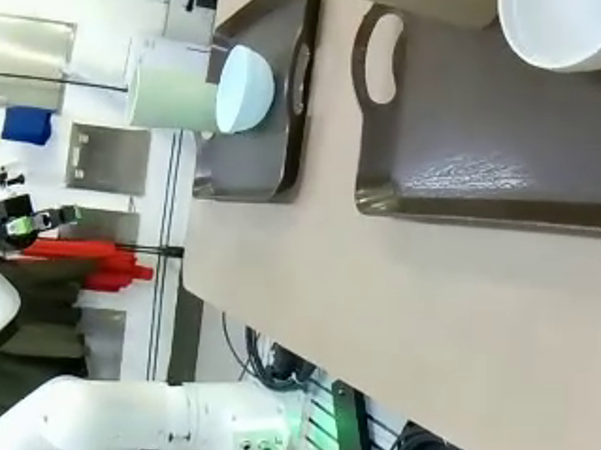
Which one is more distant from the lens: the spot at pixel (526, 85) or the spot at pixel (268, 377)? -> the spot at pixel (268, 377)
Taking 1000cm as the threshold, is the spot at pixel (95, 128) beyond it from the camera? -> no
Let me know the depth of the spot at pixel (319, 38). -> 78.1cm
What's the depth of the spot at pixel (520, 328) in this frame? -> 42.6cm
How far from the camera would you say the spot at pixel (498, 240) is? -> 45.8cm
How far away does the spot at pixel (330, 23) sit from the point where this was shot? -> 75.0cm
